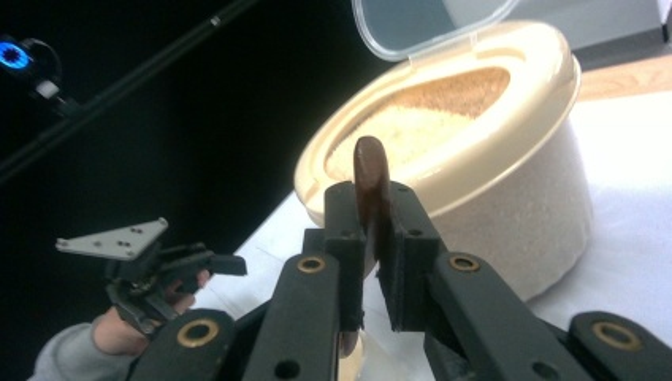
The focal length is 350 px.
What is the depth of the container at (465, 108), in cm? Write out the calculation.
Physical size ≈ 19.1 cm
Edge pixels: (358, 93), (583, 174)
Size in pixels = √((583 − 358)² + (174 − 93)²) = 239 px
Depth = focal length × physical size / size in pixels = 350 × 19.1 / 239 = 28.0 cm
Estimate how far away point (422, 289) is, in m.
0.08
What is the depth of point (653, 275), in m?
0.21
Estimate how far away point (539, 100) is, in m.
0.17
